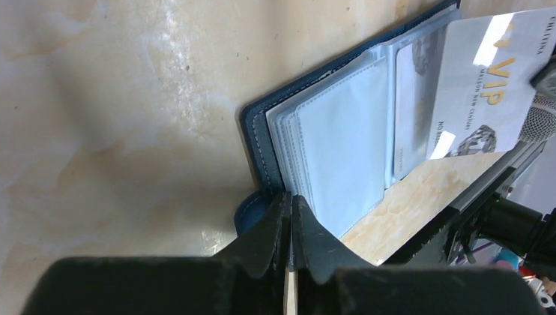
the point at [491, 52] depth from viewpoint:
16 centimeters
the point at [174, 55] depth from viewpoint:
10 centimeters
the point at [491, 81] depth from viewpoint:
17 centimeters
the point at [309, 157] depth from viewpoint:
14 centimeters
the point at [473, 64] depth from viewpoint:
16 centimeters
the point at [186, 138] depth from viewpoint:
11 centimeters
